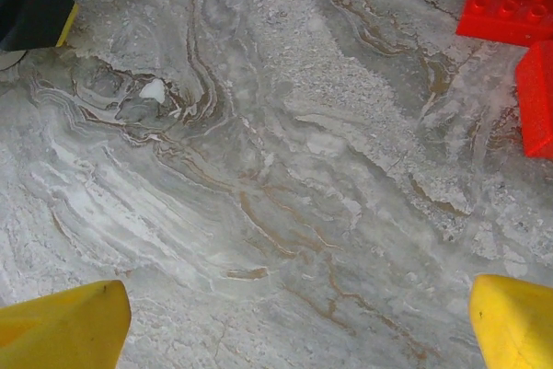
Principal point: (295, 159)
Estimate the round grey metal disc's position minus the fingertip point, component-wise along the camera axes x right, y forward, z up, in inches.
(-9.3, 7.8, 4.5)
